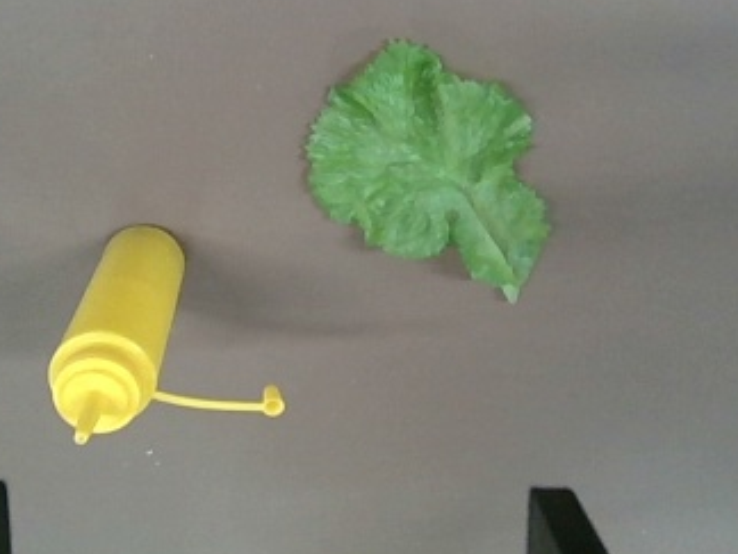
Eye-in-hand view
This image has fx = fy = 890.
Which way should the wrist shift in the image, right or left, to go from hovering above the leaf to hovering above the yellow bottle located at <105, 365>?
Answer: left
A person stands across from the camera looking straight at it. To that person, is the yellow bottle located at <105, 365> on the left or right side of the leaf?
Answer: right
